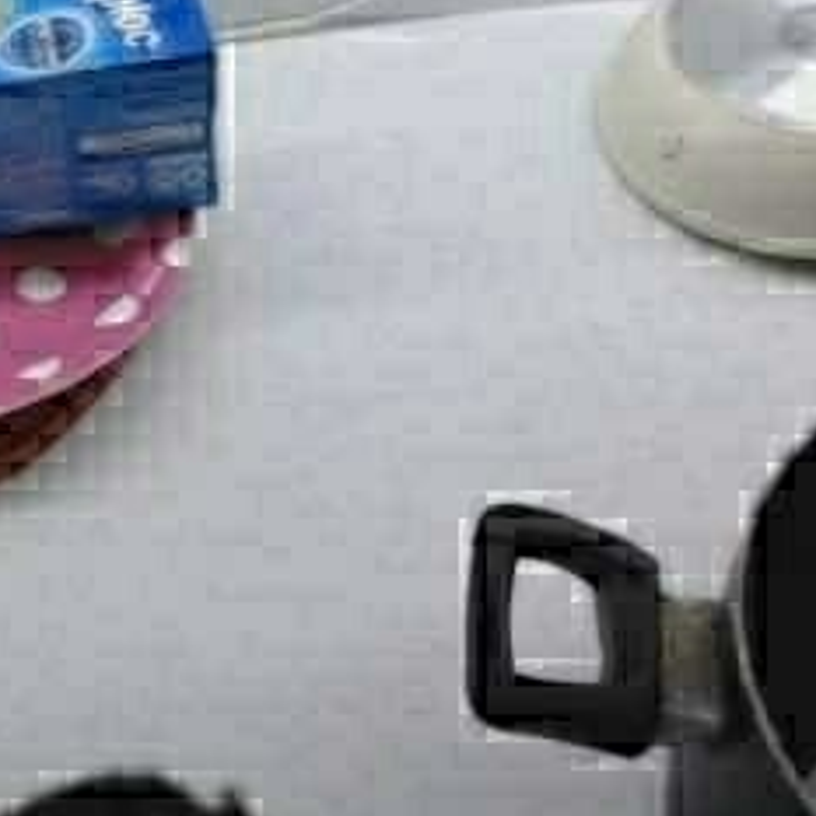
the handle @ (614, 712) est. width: 4.8 cm
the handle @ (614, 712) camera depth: 56.5 cm
